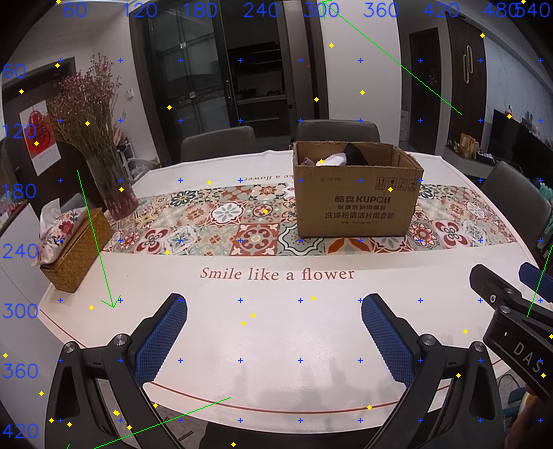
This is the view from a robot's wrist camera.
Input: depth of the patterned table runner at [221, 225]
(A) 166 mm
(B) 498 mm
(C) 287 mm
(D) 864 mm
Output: (B) 498 mm
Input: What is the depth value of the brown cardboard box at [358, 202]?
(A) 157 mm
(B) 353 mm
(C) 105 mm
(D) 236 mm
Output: (B) 353 mm
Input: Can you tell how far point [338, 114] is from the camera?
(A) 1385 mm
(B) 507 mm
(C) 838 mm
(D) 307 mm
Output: (A) 1385 mm
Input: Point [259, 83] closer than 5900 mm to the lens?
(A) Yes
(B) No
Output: (A) Yes
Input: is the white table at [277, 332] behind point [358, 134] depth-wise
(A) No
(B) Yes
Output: (A) No
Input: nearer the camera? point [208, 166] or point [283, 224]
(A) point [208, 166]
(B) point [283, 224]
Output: (B) point [283, 224]
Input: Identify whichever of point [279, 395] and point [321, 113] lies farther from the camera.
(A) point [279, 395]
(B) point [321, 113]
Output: (B) point [321, 113]
